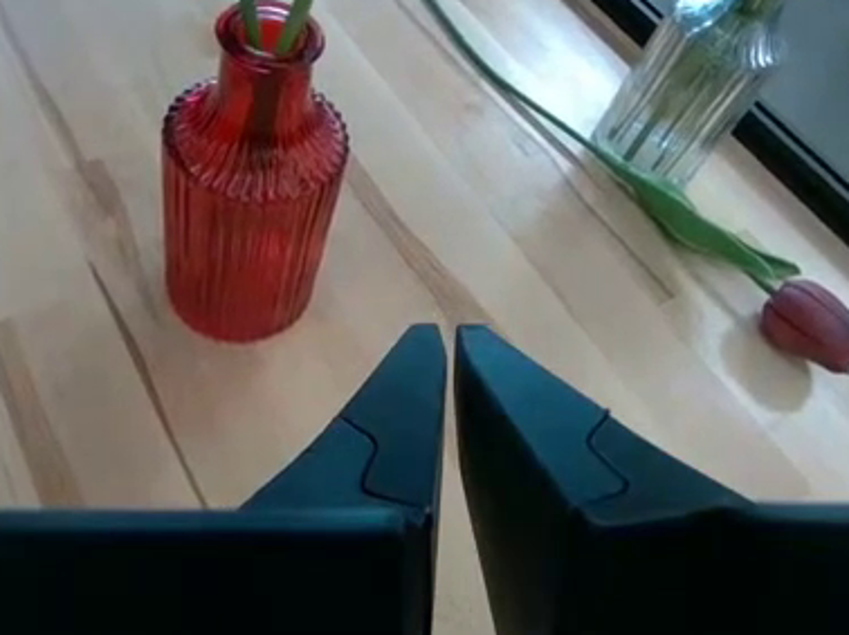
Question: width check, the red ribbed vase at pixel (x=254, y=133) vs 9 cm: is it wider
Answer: no

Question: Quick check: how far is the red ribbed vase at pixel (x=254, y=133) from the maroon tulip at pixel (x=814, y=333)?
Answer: Around 26.2 cm.

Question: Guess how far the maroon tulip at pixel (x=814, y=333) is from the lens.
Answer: It's about 32.1 cm away.

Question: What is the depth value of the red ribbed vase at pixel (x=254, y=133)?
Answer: Looks like 21.3 cm.

